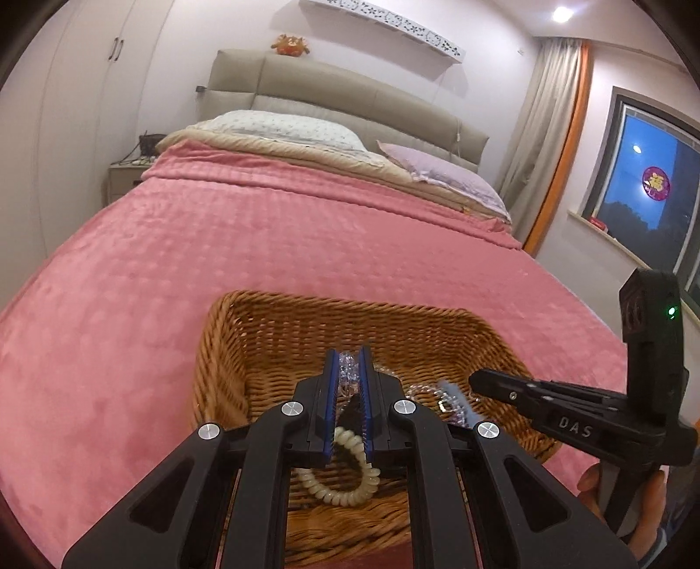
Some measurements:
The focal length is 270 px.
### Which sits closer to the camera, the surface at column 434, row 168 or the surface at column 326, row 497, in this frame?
the surface at column 326, row 497

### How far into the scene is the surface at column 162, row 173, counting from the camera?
58.5 cm

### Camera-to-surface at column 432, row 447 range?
6.0 cm

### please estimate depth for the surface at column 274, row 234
45.7 cm

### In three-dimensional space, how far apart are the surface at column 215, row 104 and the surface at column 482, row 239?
151.7 cm

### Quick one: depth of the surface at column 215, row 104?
107.3 cm

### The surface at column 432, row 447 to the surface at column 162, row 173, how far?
85.4 cm

